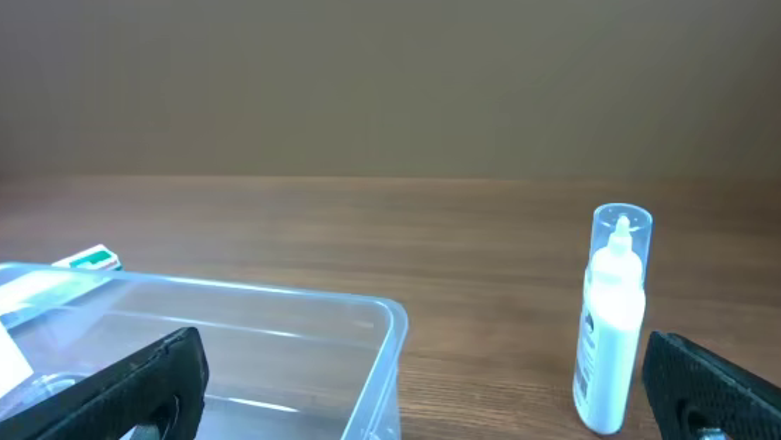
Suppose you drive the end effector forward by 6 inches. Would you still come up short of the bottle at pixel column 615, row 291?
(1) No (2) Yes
(1)
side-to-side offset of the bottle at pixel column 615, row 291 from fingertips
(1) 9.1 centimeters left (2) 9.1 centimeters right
(2)
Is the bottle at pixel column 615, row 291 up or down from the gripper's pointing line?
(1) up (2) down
(2)
